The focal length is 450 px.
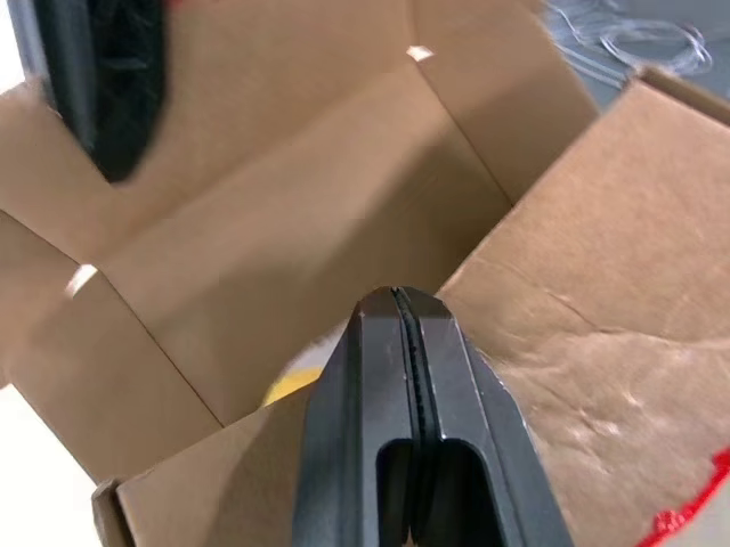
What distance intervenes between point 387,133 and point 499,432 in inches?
7.76

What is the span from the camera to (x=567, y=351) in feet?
0.306

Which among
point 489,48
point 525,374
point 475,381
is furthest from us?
point 489,48

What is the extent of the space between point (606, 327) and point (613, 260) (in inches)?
0.62

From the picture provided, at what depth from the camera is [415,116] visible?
0.241 metres

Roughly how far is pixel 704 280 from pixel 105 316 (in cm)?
19.2

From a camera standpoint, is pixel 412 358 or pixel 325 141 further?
pixel 325 141

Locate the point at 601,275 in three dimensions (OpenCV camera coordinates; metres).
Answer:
(0.052, 0.000, 0.098)

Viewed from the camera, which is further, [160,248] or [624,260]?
[160,248]

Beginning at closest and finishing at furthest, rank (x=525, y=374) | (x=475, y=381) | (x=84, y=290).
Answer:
(x=475, y=381) → (x=525, y=374) → (x=84, y=290)

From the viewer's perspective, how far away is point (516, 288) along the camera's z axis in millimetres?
98

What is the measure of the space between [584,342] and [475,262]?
2.8 cm

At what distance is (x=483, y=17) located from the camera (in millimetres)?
217

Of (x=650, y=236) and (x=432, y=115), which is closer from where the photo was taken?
(x=650, y=236)

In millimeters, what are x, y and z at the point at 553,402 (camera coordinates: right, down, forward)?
(38, 26, 90)

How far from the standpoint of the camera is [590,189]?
0.103 meters

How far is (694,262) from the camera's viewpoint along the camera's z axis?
96 millimetres

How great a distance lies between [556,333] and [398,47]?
0.603 feet

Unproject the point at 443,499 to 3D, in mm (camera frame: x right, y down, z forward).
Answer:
(11, 32, 63)

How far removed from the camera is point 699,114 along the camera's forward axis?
10.2cm

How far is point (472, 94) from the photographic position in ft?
0.785

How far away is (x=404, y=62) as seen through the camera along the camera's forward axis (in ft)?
0.775

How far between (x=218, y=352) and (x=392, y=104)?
6.01 inches
